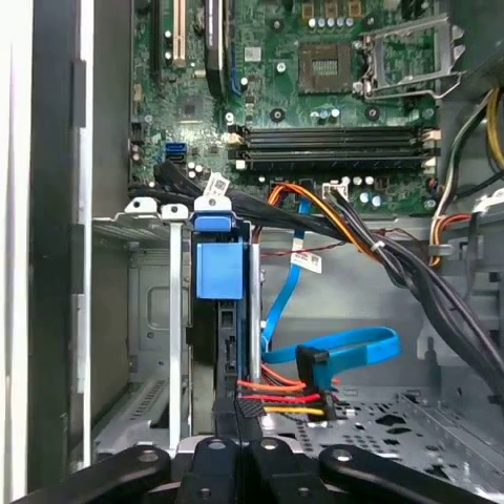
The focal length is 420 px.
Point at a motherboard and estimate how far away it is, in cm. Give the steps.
Location: (249, 95)
Edge pixels: (132, 108), (436, 108)
Size in the image = 436 - 132 = 304 px
Real size ~ 24.3 cm
Distance from the camera = focal length * real size / size in the image = 420 * 24.3 / 304 = 33.6 cm
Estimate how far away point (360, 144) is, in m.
0.32
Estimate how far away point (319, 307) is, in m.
0.35
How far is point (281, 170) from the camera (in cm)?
32.9
